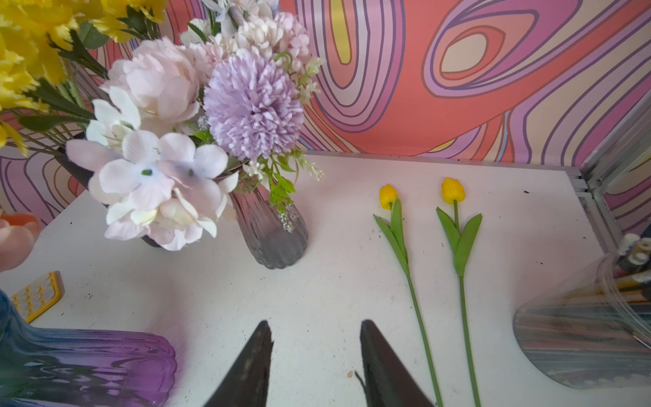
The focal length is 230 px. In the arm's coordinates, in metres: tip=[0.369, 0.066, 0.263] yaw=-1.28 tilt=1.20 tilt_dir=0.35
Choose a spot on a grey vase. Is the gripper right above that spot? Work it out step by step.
Grey vase: pixel (276, 246)
Spot straight below the gripper: (342, 391)
Gap right in the picture ~ -0.088 m
Gap up in the picture ~ 0.162 m
Picture right, in the arm's axes = (cos(yaw), sin(yaw)) = (cos(-1.28), sin(-1.28)) = (0.287, -0.958)
Picture up, in the arm's axes = (-sin(yaw), cos(yaw)) = (0.958, 0.287)
Move = gap right * picture right + gap up * picture up = -0.088 * (0.287, -0.958) + 0.162 * (0.958, 0.287) = (0.130, 0.131) m
New position = tip + move = (0.369, 0.066) + (0.130, 0.131) = (0.499, 0.197) m
Length of the move = sqrt(0.130**2 + 0.131**2) = 0.185 m
Lined up (within 0.02 m)? 0.185 >= 0.02, so no
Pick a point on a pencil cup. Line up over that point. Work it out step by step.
Pencil cup: pixel (582, 329)
Spot straight below the gripper: (342, 391)
Gap right in the picture ~ 0.218 m
Gap up in the picture ~ 0.033 m
Picture right, in the arm's axes = (cos(yaw), sin(yaw)) = (cos(-1.28), sin(-1.28)) = (0.287, -0.958)
Picture up, in the arm's axes = (-sin(yaw), cos(yaw)) = (0.958, 0.287)
Move = gap right * picture right + gap up * picture up = 0.218 * (0.287, -0.958) + 0.033 * (0.958, 0.287) = (0.094, -0.199) m
New position = tip + move = (0.369, 0.066) + (0.094, -0.199) = (0.463, -0.133) m
Length of the move = sqrt(0.094**2 + (-0.199)**2) = 0.220 m
Already lined up (within 0.02 m)? 0.220 >= 0.02, so no
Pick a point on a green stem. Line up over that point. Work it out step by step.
Green stem: pixel (464, 315)
Spot straight below the gripper: (342, 391)
Gap right in the picture ~ 0.169 m
Gap up in the picture ~ 0.075 m
Picture right, in the arm's axes = (cos(yaw), sin(yaw)) = (cos(-1.28), sin(-1.28)) = (0.287, -0.958)
Picture up, in the arm's axes = (-sin(yaw), cos(yaw)) = (0.958, 0.287)
Move = gap right * picture right + gap up * picture up = 0.169 * (0.287, -0.958) + 0.075 * (0.958, 0.287) = (0.120, -0.140) m
New position = tip + move = (0.369, 0.066) + (0.120, -0.140) = (0.489, -0.074) m
Length of the move = sqrt(0.120**2 + (-0.140)**2) = 0.184 m
Already lined up (within 0.02 m)? 0.184 >= 0.02, so no
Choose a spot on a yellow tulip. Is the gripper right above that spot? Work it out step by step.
Yellow tulip: pixel (453, 188)
Spot straight below the gripper: (342, 391)
Gap right in the picture ~ 0.216 m
Gap up in the picture ~ 0.264 m
Picture right, in the arm's axes = (cos(yaw), sin(yaw)) = (cos(-1.28), sin(-1.28)) = (0.287, -0.958)
Picture up, in the arm's axes = (-sin(yaw), cos(yaw)) = (0.958, 0.287)
Move = gap right * picture right + gap up * picture up = 0.216 * (0.287, -0.958) + 0.264 * (0.958, 0.287) = (0.315, -0.131) m
New position = tip + move = (0.369, 0.066) + (0.315, -0.131) = (0.684, -0.065) m
Length of the move = sqrt(0.315**2 + (-0.131)**2) = 0.341 m
Lined up (within 0.02 m)? 0.341 >= 0.02, so no
